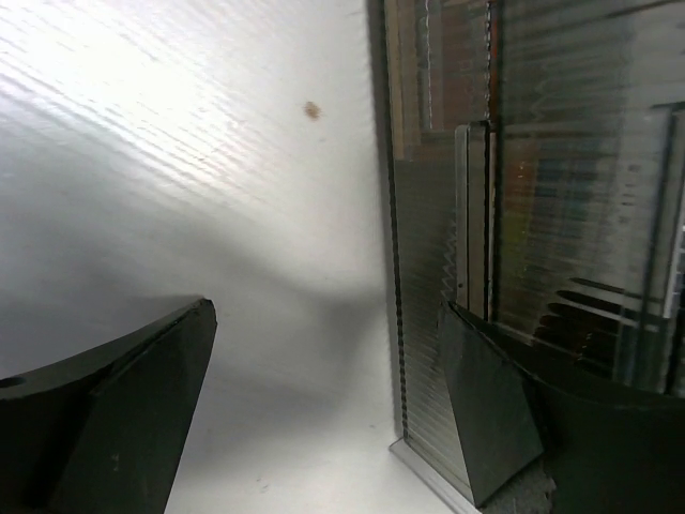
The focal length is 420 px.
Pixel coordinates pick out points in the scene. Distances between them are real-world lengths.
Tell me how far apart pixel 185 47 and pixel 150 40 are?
0.010 metres

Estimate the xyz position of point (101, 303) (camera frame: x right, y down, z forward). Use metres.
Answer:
(-0.077, 0.013, 0.132)

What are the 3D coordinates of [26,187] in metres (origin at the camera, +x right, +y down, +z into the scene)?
(-0.088, -0.021, 0.116)

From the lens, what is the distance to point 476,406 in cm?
11.0

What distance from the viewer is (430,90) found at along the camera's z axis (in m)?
0.144

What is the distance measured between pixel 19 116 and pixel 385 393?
17.7 centimetres

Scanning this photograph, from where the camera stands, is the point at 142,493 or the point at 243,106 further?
the point at 243,106

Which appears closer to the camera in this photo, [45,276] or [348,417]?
[45,276]

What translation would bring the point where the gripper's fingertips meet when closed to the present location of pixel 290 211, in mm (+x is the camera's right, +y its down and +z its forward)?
(-13, -36, 9)

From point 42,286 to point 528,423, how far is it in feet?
0.439

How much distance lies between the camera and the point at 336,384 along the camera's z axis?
18.9 centimetres

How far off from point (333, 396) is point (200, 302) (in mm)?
81

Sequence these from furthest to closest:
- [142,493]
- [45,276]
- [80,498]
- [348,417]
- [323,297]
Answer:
[348,417]
[323,297]
[45,276]
[142,493]
[80,498]

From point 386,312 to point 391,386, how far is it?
0.040 meters

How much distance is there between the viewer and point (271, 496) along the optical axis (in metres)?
0.184

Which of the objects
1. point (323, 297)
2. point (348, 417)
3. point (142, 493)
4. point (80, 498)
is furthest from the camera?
point (348, 417)

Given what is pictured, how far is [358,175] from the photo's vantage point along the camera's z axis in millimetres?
170

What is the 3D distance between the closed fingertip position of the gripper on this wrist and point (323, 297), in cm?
2.6

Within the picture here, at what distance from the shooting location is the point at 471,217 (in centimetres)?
13.8

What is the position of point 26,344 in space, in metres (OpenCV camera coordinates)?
(-0.095, 0.024, 0.124)

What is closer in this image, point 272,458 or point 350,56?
point 350,56

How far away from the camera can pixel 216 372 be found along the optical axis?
0.158 metres

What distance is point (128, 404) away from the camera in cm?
9.1

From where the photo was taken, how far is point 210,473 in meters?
0.166

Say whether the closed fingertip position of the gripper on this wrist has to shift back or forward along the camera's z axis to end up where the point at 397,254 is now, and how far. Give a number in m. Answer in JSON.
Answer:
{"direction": "forward", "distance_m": 0.035}

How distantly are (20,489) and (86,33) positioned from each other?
113mm

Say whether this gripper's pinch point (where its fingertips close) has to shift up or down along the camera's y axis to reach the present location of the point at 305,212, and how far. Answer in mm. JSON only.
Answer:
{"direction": "up", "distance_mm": 36}
